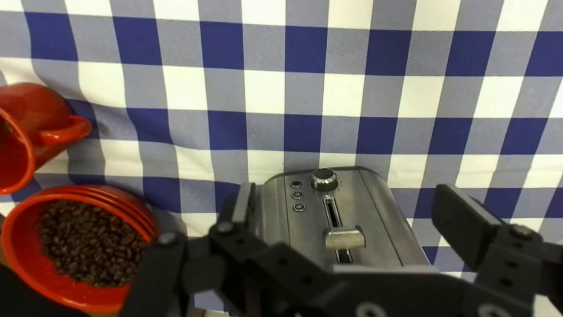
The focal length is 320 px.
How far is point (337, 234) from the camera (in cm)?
24.9
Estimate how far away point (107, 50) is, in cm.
30.9
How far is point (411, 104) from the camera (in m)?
0.328
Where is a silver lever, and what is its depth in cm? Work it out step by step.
Pixel: (345, 238)
Edges: (324, 240), (364, 236)
Span in pixels = √((364 − 324)² + (240 − 236)²) = 40 px
Physical span ≈ 3.0 cm
Depth = focal length × physical span ÷ span in pixels = 320 × 3.0 ÷ 40 = 24.0 cm
